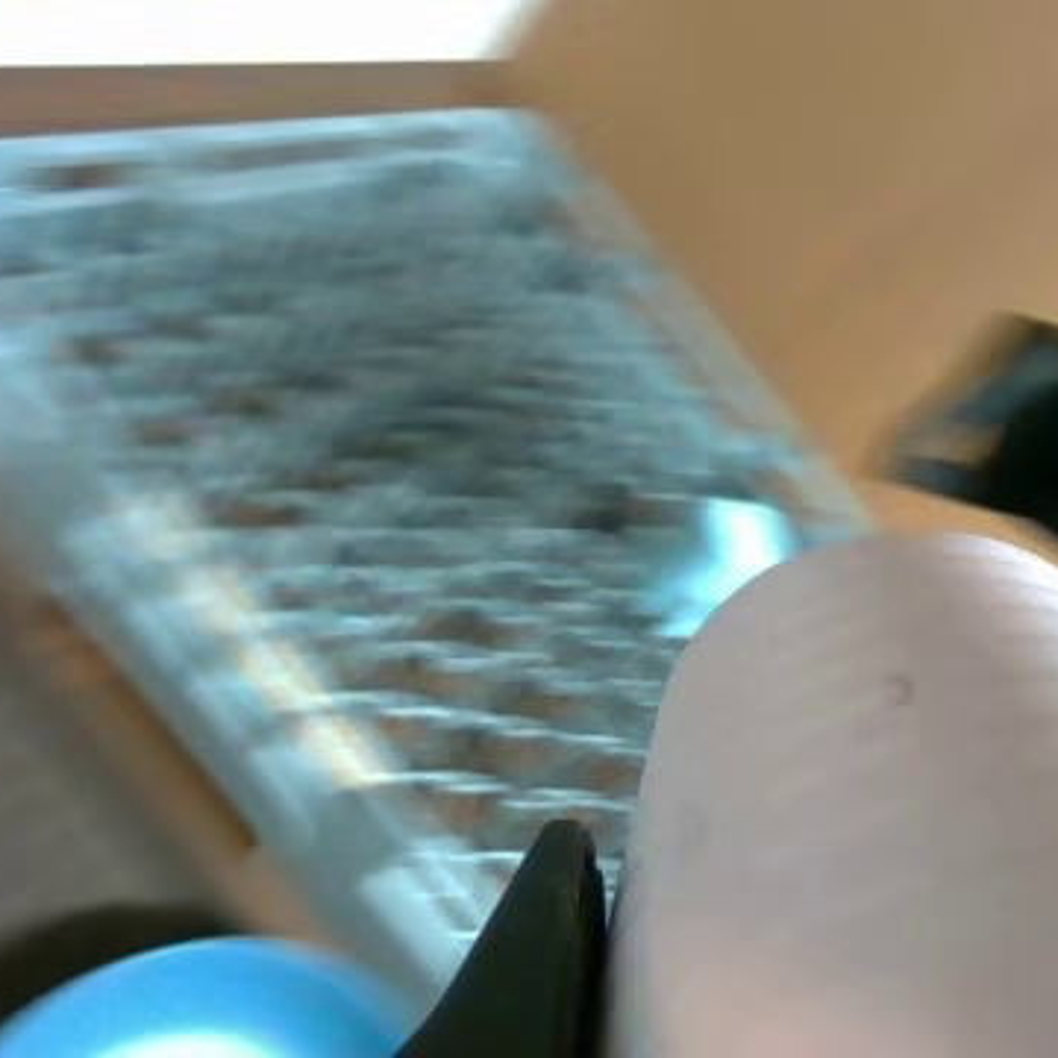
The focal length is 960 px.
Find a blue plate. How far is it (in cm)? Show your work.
Position in the image: (233, 997)
Endpoints: (45, 997), (392, 997)
Apparent size = 392 − 45 = 347 px
Real size ≈ 12.5 cm
Depth = focal length × real size / apparent size = 960 × 12.5 / 347 = 34.6 cm
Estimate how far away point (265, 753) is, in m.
0.40
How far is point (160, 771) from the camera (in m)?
0.42
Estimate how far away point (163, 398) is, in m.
0.50
